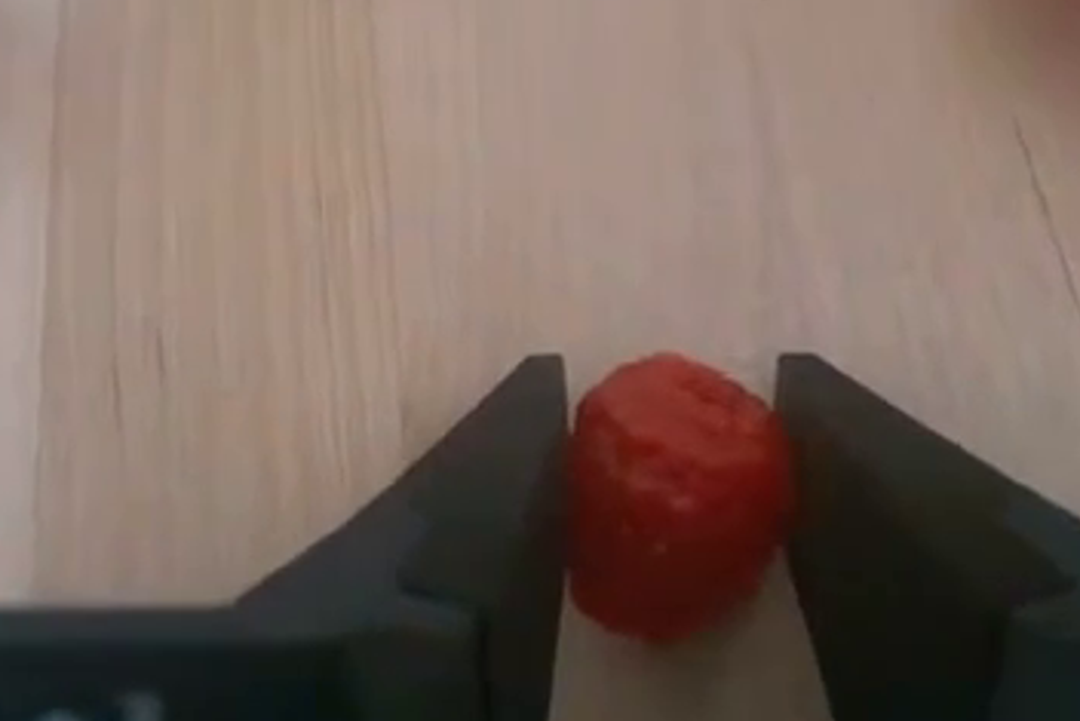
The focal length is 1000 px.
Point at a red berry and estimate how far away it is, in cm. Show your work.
Location: (676, 452)
Edge pixels: (681, 357), (681, 636)
Size in the image = 636 - 357 = 279 px
True size ≈ 2.5 cm
Distance from the camera = focal length × true size / size in the image = 1000 × 2.5 / 279 = 9.0 cm
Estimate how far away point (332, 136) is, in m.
0.110
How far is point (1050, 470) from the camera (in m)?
0.092
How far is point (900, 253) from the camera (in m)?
0.099
